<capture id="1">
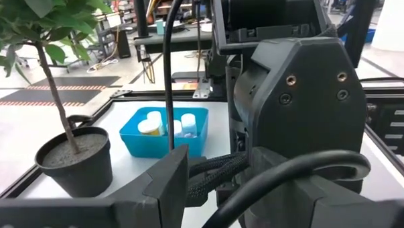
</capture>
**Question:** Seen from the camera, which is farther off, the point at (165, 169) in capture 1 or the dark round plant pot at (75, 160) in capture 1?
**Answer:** The dark round plant pot at (75, 160) in capture 1

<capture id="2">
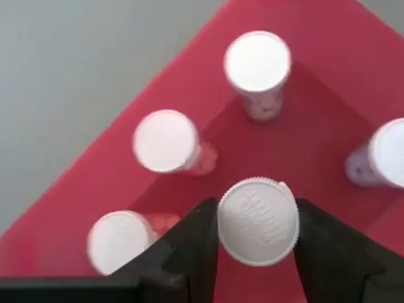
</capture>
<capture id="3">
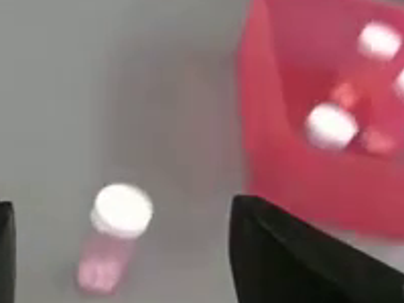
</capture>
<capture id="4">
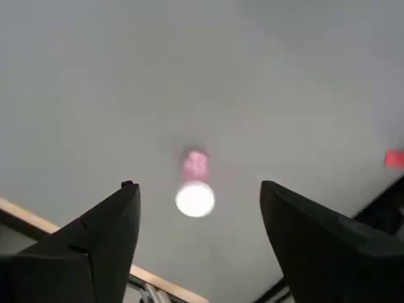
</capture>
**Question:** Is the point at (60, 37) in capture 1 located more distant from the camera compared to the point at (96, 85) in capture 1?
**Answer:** Nope

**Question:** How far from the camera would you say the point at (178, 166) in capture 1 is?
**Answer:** 7.9 cm

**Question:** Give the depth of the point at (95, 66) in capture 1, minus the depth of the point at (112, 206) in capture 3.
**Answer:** 382.6 cm

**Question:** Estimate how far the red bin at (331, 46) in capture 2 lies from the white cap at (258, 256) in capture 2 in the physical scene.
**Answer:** 11.2 cm

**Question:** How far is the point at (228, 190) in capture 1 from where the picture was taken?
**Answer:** 20.8 cm

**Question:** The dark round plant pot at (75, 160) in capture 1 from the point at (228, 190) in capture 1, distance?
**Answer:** 29.2 cm

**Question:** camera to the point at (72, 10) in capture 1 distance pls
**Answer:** 26.5 cm

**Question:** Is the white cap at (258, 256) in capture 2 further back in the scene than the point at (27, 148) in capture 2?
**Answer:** Nope

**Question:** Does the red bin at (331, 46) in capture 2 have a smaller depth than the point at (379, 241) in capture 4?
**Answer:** Nope

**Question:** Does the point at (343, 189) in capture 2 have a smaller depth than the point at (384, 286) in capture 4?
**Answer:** Nope

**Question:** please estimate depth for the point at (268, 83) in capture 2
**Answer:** 12.6 cm

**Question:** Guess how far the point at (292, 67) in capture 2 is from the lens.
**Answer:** 18.6 cm

